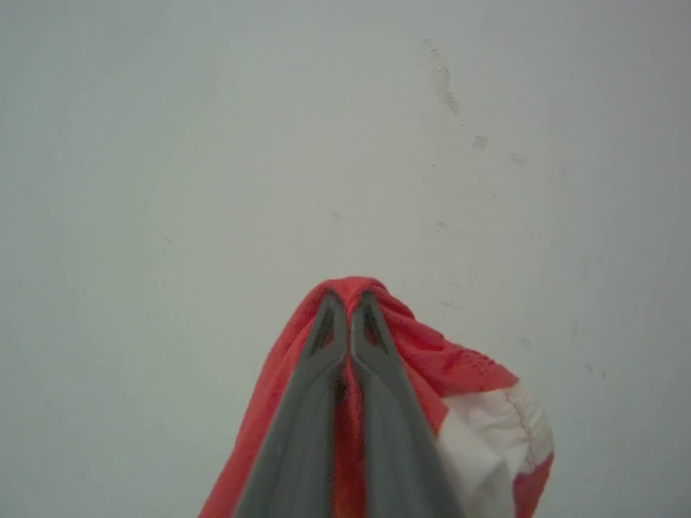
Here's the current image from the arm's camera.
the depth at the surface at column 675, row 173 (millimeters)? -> 380 mm
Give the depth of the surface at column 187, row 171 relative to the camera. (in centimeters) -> 43.3 cm
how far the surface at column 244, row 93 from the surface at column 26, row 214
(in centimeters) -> 32.1 cm
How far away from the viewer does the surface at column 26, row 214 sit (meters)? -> 0.455 m
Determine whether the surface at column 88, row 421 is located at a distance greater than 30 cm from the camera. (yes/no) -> yes
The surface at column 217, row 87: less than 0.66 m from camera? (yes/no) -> yes
